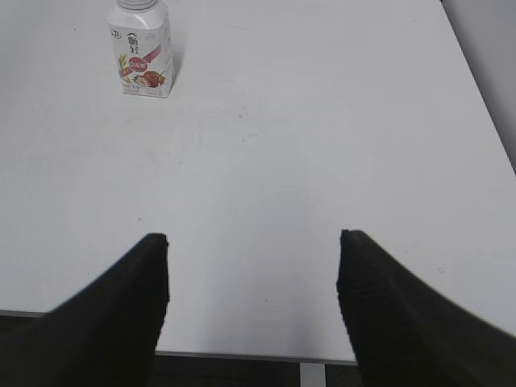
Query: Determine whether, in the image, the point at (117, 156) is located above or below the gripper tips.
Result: Above.
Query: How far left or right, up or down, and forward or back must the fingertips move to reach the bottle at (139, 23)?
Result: Left by 10.8 cm, up by 5.0 cm, forward by 32.2 cm.
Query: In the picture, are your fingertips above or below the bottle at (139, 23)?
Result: Below.
